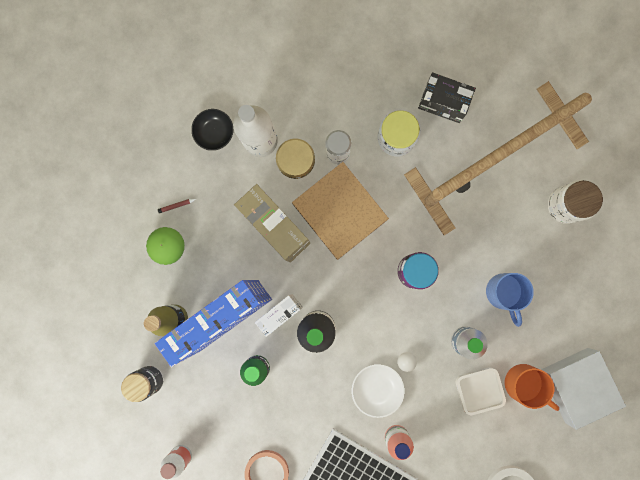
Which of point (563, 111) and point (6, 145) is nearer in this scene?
point (563, 111)

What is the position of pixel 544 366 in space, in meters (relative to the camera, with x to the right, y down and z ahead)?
(0.487, 0.274, 1.806)

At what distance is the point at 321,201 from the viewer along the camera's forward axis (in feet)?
5.808

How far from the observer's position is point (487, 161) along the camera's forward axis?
1645 mm

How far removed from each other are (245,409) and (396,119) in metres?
0.702

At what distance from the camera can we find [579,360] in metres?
1.723

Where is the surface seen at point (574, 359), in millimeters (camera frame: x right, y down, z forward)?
(536, 252, 1753)

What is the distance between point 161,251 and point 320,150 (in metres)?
0.410

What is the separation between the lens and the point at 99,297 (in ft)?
6.000

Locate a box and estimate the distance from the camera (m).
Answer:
(272, 223), 1.610 m

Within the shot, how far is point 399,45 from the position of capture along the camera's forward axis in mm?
1845

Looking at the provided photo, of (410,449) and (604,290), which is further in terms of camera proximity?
(604,290)

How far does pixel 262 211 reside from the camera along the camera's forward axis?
161.1cm

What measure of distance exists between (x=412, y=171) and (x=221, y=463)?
0.759 m

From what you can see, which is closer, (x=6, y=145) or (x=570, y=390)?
(x=570, y=390)

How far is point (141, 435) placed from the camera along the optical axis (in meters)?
1.813

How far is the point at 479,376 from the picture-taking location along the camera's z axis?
5.921ft

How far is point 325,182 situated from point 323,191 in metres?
0.020
